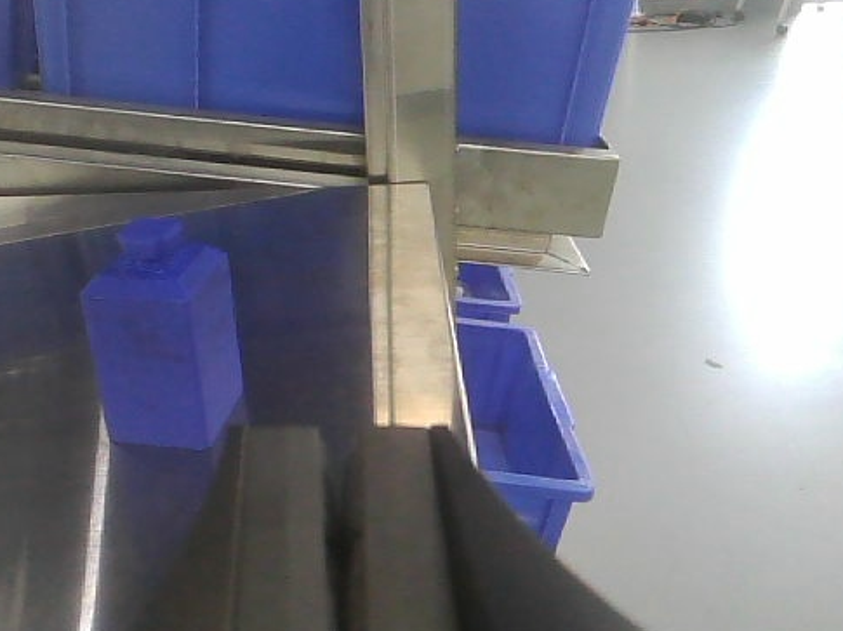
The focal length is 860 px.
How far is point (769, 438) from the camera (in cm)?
148.0
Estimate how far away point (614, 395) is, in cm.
161.2
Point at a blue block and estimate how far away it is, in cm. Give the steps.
Position in the image: (160, 315)
Edge pixels: (148, 220), (174, 445)
Size in the image = √((174 − 148)² + (445 − 220)²) = 226 px
Real size ≈ 8.9 cm
Depth = focal length × real size / size in the image = 860 × 8.9 / 226 = 33.9 cm
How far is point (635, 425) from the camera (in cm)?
153.3
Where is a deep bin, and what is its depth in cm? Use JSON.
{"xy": [176, 2], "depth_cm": 62.8}
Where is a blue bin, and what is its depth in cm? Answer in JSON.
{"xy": [532, 458], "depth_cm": 110.0}
